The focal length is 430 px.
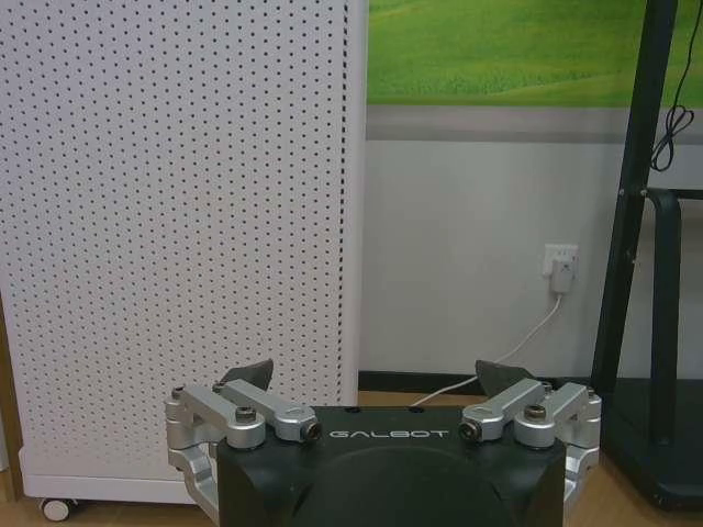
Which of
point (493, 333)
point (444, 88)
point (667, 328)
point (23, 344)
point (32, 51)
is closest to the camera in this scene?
point (32, 51)

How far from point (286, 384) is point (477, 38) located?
907mm

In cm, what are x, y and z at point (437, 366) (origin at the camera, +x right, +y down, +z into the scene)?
(23.5, 26.7, 121.1)

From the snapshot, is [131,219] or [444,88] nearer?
[131,219]

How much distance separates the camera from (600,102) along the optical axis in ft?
3.43

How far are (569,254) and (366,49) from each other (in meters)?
0.80

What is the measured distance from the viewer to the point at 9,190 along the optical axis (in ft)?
2.02

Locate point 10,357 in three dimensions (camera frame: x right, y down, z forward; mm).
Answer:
(-545, 137, 681)

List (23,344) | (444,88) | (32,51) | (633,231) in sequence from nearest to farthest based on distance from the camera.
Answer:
(32,51), (23,344), (633,231), (444,88)

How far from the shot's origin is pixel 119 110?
0.59 m

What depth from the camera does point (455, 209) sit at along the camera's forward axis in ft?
3.66

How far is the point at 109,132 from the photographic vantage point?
0.59m

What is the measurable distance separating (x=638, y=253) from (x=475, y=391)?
56.1 cm

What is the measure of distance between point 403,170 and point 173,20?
25.78 inches

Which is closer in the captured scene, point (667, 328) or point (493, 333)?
point (667, 328)

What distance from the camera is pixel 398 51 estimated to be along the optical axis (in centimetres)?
103.9

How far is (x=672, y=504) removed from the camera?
31.81 inches

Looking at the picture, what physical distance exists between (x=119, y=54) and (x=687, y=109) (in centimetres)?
120.4

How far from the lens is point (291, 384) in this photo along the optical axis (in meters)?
0.67

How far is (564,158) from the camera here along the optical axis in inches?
42.39

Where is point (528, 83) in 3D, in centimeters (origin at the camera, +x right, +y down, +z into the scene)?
(42.5, -45.3, 104.2)

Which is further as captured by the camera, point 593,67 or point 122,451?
point 593,67

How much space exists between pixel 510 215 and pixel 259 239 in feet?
2.41
